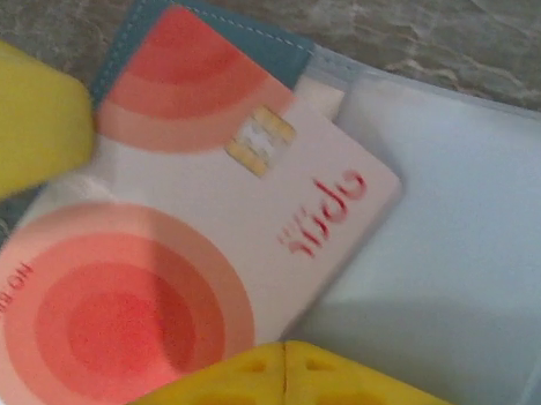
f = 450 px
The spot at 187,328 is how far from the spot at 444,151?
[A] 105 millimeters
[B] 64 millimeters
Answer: B
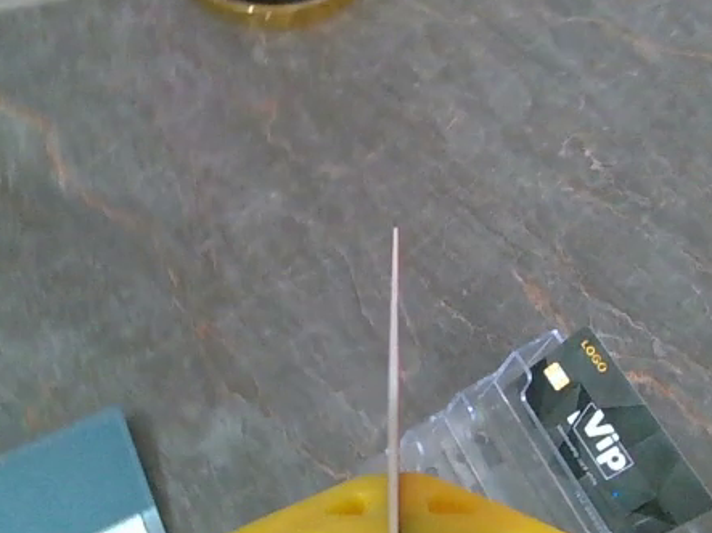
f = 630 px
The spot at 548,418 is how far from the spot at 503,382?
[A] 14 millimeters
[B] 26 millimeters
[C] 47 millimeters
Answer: B
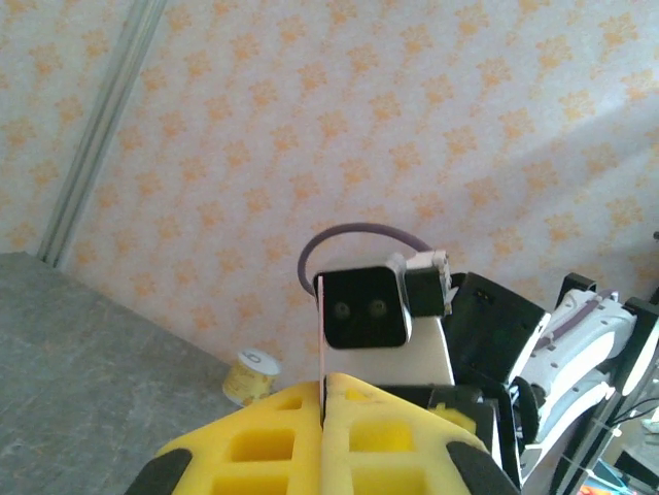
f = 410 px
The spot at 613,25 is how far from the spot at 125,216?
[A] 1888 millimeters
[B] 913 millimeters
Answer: B
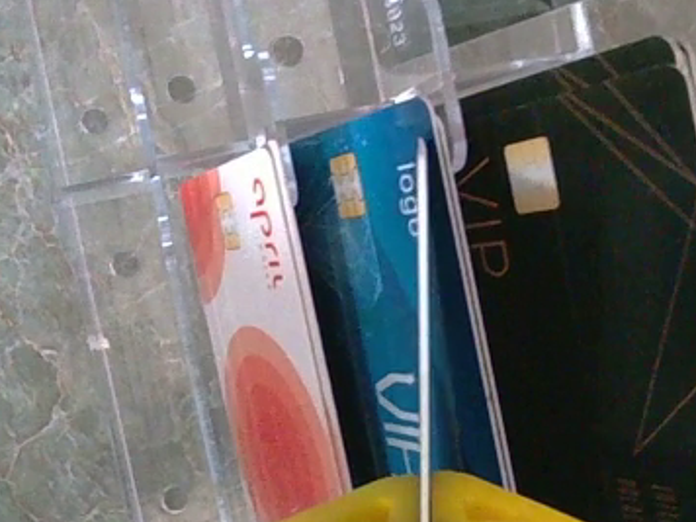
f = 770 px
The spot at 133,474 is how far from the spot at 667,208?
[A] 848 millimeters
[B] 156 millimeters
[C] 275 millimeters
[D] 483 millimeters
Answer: B
